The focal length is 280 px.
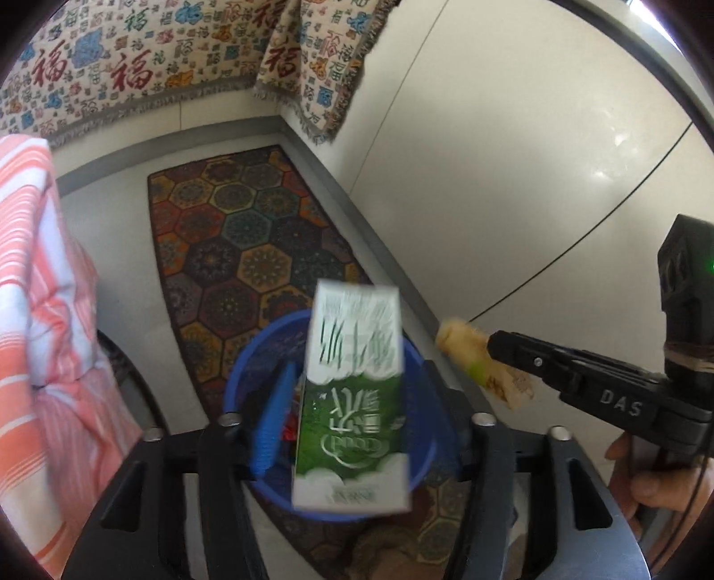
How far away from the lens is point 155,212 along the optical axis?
0.58m

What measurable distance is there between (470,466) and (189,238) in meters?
0.71

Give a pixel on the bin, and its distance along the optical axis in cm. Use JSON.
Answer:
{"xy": [419, 464], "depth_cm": 28.0}

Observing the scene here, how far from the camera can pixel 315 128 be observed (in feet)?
2.03

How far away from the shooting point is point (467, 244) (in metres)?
0.46

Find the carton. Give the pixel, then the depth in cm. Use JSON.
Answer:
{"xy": [353, 401], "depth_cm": 10.0}

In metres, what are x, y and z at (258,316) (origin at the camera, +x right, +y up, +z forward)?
(-0.207, -0.043, 0.561)

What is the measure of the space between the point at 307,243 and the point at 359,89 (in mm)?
407

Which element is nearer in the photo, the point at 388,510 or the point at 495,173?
the point at 388,510

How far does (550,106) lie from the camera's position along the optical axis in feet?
0.79

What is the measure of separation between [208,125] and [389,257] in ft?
2.37

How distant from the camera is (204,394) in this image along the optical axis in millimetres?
445

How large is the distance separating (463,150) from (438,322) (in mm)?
365

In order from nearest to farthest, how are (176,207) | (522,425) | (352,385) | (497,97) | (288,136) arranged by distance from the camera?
(352,385), (497,97), (522,425), (176,207), (288,136)

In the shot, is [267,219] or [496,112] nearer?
[496,112]

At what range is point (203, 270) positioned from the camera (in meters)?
0.56

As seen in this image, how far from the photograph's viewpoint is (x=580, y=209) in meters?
0.28

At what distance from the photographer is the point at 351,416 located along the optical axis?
0.10 metres

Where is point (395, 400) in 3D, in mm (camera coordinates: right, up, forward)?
(15, -40, 99)
